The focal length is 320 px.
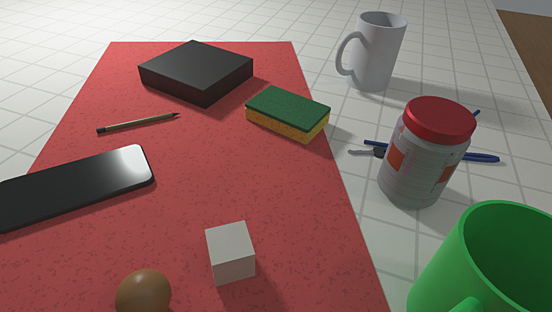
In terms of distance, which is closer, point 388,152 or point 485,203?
point 485,203

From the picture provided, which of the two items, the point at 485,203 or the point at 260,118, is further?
the point at 260,118

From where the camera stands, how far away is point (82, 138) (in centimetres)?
40.6

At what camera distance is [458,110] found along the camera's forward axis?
0.304 m

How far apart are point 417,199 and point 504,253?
9.3 centimetres

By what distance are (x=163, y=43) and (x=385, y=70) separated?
417 mm

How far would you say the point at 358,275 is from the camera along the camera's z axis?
0.285 meters

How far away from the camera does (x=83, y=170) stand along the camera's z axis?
0.353 m

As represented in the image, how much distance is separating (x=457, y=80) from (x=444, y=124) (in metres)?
0.350

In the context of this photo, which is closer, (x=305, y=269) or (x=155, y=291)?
(x=155, y=291)

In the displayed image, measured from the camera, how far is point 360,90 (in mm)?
527

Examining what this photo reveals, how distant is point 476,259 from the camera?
0.266 metres

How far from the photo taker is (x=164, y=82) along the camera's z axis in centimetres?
47.8

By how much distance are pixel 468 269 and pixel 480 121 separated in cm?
36.5

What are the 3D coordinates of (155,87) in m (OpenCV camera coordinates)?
(-0.185, -0.106, 0.496)

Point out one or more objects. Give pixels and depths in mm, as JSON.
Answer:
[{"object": "key", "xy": [375, 152], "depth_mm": 409}, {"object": "cube", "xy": [230, 253], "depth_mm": 257}, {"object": "box", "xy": [196, 73], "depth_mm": 479}, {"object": "mug", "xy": [372, 50], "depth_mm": 481}]

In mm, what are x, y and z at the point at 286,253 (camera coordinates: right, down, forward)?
(10, 90, 299)

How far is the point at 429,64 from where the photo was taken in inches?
24.22
